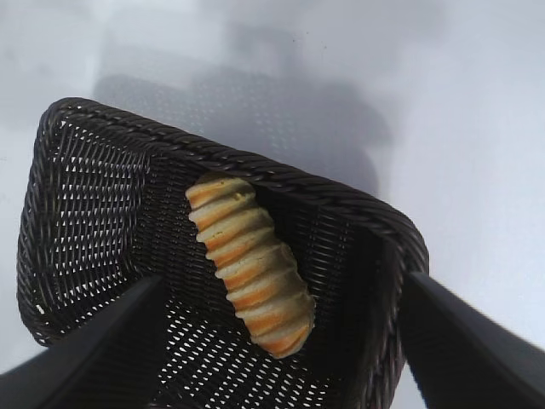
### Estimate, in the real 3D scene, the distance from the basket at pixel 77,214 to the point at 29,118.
17.6 centimeters

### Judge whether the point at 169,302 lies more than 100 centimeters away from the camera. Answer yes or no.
no

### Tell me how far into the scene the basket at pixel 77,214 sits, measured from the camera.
39.9 centimeters

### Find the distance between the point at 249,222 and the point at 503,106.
19.6 centimeters

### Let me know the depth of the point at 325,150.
34.7 centimeters

